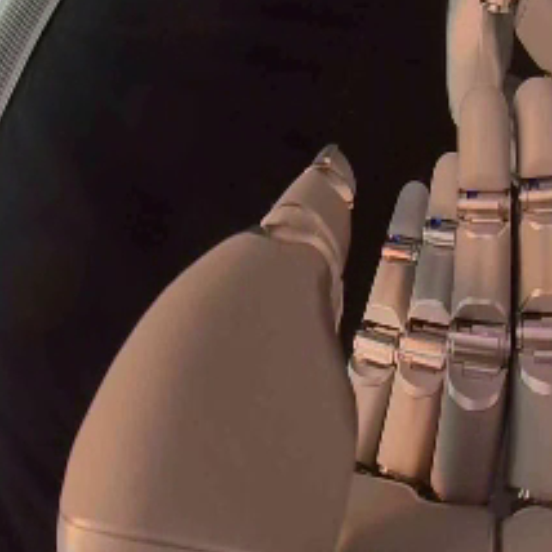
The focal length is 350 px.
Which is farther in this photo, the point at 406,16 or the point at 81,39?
the point at 81,39

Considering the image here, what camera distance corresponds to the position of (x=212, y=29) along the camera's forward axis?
78.2 centimetres

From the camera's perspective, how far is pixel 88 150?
2.616 feet

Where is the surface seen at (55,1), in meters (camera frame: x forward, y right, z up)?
(1.001, -0.830, 0.794)

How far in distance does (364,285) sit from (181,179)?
0.410 metres

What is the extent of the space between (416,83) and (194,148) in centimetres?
47.0

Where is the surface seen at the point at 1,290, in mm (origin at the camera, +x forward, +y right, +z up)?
(784, -739, -33)

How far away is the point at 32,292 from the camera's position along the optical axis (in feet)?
2.457

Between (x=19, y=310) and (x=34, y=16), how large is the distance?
85.9 cm

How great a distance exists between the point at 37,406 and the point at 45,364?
0.078 m

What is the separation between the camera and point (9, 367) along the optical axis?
28.45 inches

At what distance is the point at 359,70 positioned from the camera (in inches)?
26.00

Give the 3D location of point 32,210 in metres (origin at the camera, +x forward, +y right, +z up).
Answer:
(0.810, -0.654, 0.136)

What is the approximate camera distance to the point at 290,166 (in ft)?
2.153

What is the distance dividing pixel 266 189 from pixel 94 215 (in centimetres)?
41.4

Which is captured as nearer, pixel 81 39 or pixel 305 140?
pixel 305 140

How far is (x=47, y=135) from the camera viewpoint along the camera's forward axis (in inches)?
33.79

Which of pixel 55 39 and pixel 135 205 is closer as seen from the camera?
pixel 135 205

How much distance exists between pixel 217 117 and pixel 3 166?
2.449 feet

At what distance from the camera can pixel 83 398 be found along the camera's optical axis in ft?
2.148

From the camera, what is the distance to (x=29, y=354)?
713mm
